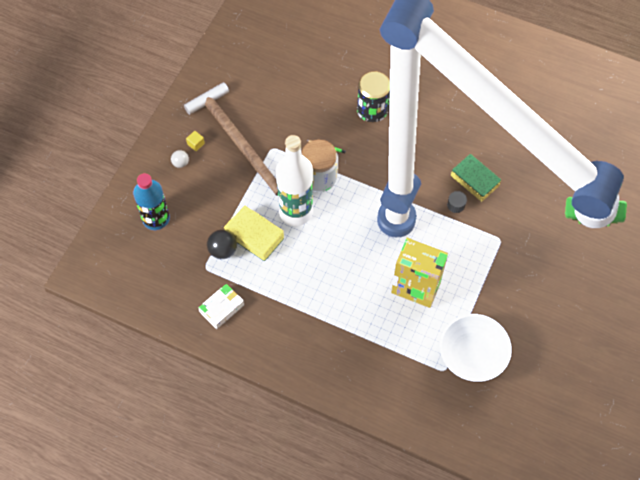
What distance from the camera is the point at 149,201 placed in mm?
2219

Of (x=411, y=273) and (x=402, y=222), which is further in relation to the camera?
(x=402, y=222)

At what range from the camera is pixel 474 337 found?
221.3 centimetres

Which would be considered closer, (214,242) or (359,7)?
(214,242)

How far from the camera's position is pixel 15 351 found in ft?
10.094

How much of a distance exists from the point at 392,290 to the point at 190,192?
0.520 meters

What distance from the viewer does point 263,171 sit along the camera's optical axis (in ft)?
7.778

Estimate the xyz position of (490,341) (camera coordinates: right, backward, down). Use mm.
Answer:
(363, -2204, 216)

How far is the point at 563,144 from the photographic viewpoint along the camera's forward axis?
1.703 m

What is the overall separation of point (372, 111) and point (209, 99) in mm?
389

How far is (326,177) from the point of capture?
2.314m

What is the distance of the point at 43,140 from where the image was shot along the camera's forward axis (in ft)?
11.155

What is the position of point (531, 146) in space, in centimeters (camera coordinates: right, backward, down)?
(34.9, -171.1, -15.4)

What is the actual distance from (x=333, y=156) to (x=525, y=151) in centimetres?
46.8

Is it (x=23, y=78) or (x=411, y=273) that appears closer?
(x=411, y=273)

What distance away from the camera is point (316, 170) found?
7.501 ft

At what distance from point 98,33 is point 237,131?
1.384 m
